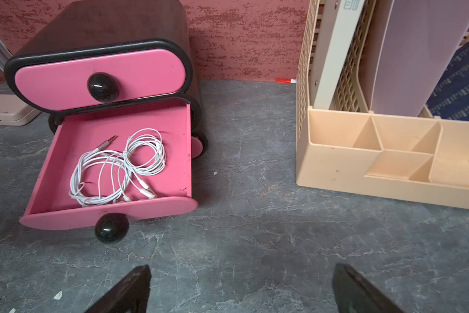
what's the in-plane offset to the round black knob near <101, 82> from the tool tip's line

Left by 147 millimeters, then up by 68 millimeters.

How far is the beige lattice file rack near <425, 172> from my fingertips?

~299 millimeters.

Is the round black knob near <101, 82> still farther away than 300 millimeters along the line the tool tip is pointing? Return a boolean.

False

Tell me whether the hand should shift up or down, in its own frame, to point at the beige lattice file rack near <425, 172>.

Down.

